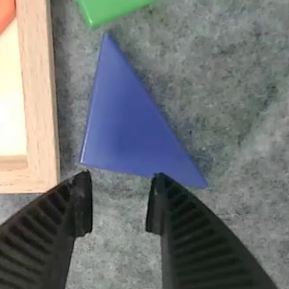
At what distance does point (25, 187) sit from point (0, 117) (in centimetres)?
2.7

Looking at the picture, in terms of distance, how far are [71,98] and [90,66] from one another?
1.4 centimetres

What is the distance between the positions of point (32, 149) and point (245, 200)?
0.083m

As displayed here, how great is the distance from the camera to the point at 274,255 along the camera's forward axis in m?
0.169

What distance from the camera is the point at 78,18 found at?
135 mm

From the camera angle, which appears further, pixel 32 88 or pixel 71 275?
pixel 71 275

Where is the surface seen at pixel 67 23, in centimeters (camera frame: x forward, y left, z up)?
(13.5, 2.7, 4.2)

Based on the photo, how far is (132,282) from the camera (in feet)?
0.556

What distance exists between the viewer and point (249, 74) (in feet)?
0.474

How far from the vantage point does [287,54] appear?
0.469 ft

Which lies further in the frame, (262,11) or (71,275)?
(71,275)

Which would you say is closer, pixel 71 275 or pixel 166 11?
pixel 166 11

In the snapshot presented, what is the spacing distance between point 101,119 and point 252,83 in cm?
5.5

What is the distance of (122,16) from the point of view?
5.34 inches

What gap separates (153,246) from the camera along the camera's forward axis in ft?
0.539

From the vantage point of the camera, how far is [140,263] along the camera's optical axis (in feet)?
0.547

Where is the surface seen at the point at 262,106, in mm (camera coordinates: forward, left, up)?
(148, -43, 14)

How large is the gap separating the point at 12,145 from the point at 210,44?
0.080m

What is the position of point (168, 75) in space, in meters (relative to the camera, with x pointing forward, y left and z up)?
(0.143, -0.009, 0.025)

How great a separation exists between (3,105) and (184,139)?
0.067m

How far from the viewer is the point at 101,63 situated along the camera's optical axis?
135mm
